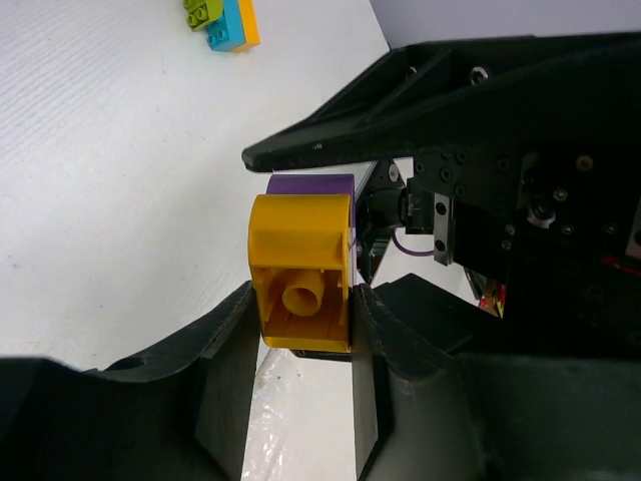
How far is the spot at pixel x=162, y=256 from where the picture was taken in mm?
roughly 360 mm
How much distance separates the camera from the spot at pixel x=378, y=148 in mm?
roughly 115 mm
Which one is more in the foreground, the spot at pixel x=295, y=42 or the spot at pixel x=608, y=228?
the spot at pixel x=608, y=228
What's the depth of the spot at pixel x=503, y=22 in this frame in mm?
roughly 596 mm
